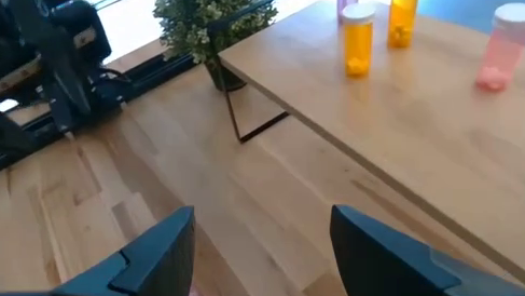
claw alignment to the pink bottle seen at (516, 16): right: 7.3 inches, up: 2.5 inches
gripper advance to level with the pink bottle seen at (516, 16): 6.5 inches
